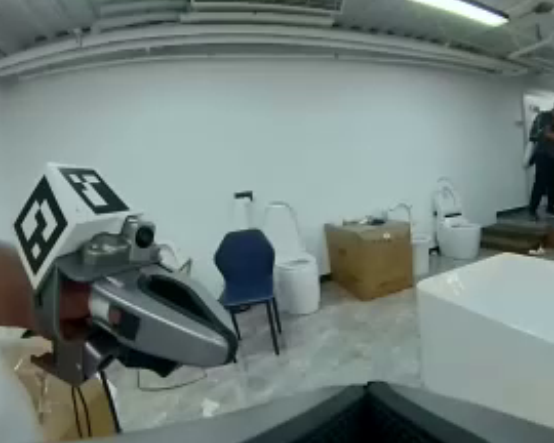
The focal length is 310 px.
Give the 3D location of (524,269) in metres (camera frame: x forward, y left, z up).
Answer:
(1.241, -1.250, -0.248)

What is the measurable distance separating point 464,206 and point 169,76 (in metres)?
3.91

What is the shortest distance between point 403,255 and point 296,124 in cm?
176.0

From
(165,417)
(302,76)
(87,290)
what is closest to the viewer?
(87,290)

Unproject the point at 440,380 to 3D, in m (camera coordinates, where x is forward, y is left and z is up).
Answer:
(1.206, -0.728, -0.761)

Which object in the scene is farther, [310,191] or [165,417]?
[310,191]

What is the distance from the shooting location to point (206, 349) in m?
0.19

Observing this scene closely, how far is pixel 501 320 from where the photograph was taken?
82.8cm

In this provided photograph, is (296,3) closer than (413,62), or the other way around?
(296,3)

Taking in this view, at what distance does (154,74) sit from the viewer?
3.00m

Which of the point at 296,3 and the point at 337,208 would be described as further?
the point at 337,208

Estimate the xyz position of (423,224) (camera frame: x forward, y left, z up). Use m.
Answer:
(3.613, -1.836, -0.028)

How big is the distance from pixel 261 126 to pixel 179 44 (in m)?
1.10

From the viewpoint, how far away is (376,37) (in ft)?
9.43

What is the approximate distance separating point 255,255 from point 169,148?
1.50 meters

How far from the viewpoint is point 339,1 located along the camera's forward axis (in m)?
2.43

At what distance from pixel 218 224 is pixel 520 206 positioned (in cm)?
449.9

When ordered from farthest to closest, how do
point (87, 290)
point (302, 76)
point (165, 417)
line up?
point (302, 76), point (165, 417), point (87, 290)

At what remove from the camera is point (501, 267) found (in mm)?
1309

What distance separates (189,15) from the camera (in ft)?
7.82

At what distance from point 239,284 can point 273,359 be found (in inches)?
24.61

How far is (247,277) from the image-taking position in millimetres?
2354

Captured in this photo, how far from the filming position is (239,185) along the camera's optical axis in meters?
3.21
